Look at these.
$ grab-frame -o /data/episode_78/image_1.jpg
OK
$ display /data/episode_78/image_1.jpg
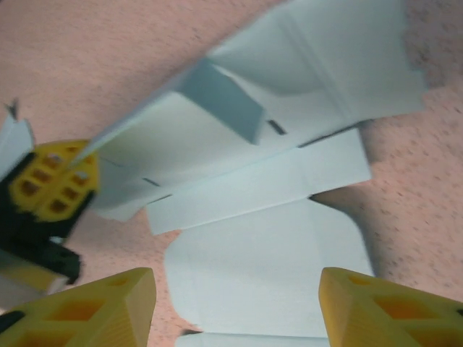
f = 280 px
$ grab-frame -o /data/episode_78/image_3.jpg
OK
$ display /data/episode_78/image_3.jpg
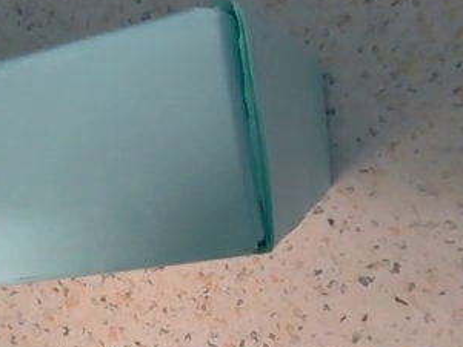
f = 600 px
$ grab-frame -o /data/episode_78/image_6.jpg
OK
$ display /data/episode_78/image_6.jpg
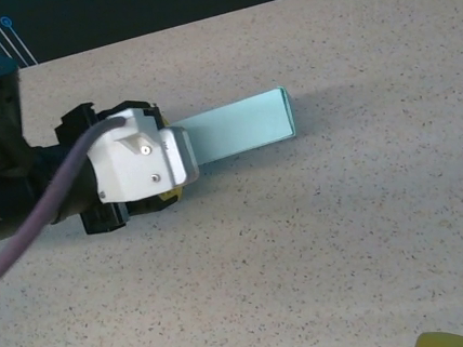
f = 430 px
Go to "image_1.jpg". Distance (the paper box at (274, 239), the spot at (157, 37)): 10 in
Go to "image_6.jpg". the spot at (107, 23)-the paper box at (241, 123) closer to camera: The paper box at (241, 123)
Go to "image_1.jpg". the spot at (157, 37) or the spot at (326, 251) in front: The spot at (326, 251)
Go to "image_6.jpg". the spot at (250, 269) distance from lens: 16 in
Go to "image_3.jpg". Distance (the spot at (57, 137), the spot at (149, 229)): 1 in
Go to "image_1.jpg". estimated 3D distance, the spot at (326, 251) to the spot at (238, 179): 4 in
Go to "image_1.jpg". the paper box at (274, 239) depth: 9 in
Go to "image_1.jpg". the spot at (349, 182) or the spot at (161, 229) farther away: The spot at (161, 229)
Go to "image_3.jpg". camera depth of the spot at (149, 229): 4 in
